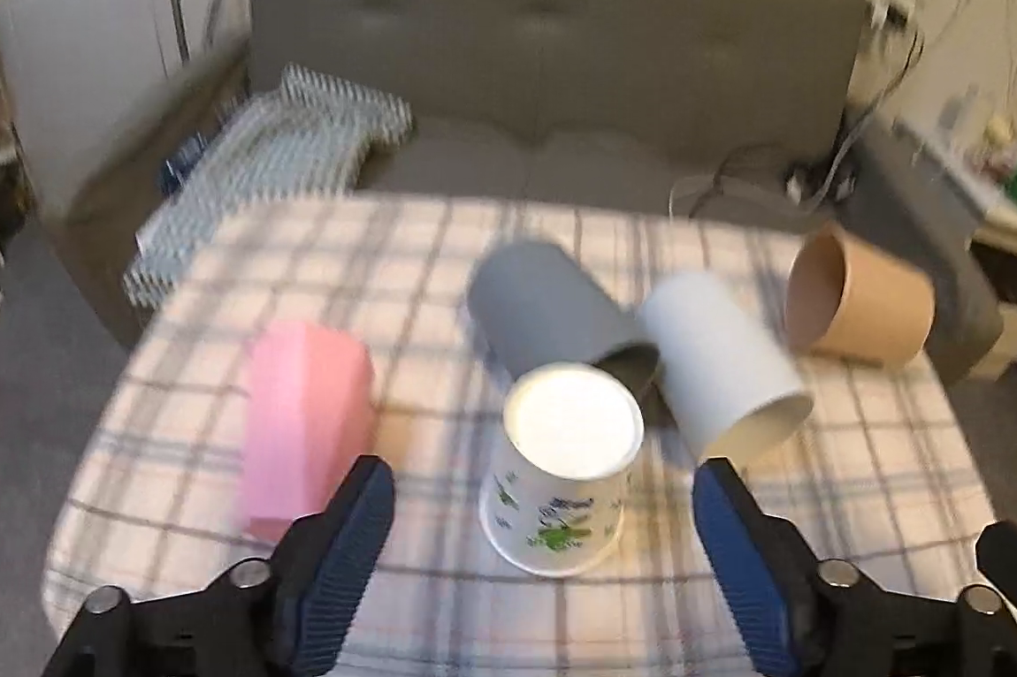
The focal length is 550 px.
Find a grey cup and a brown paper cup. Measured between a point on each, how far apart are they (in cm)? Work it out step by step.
Grey cup: at (534, 305), depth ≈ 27.0 cm
Brown paper cup: at (859, 300), depth ≈ 29.6 cm
Difference across the image ≈ 20.0 cm
Depth difference = 29.6 - 27.0 = 2.6 cm
Distance = √(difference across the image² + depth difference²) = √(20.0² + 2.6²) = 20.2 cm
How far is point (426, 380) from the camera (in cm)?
30.5
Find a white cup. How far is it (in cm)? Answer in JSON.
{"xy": [573, 429], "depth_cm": 19.9}
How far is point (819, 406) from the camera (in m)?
0.318
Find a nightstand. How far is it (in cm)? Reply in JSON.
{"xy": [1005, 229], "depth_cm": 71.8}
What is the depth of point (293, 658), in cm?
6.1
